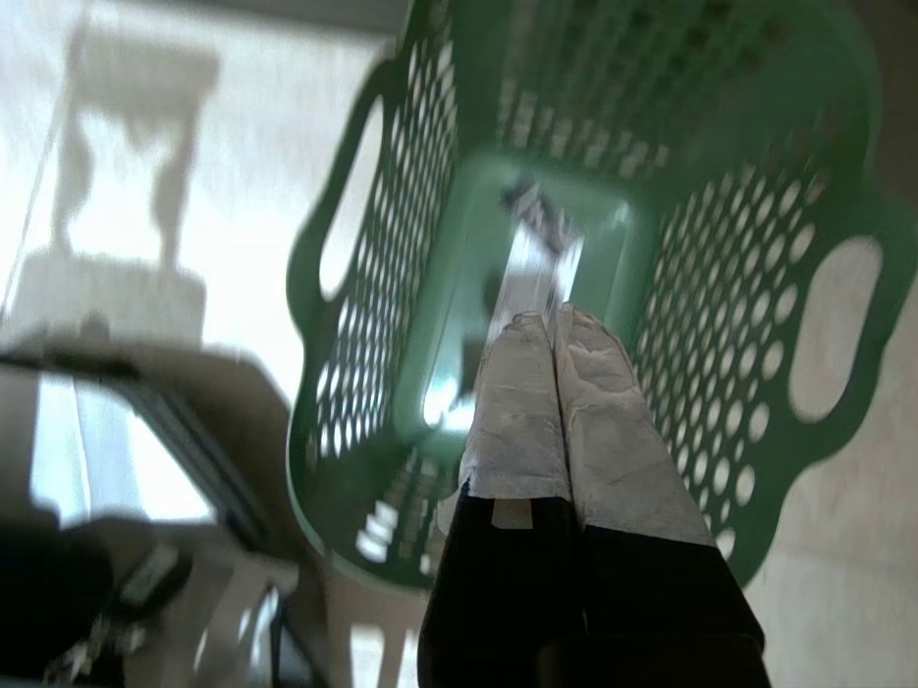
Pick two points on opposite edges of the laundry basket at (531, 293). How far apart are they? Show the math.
True size ≈ 30.1 cm
Edge pixels: (288, 293), (906, 293)
Size in pixels = 906 - 288 = 618 px
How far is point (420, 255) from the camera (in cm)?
57.6
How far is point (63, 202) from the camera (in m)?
0.619
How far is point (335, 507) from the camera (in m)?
0.378
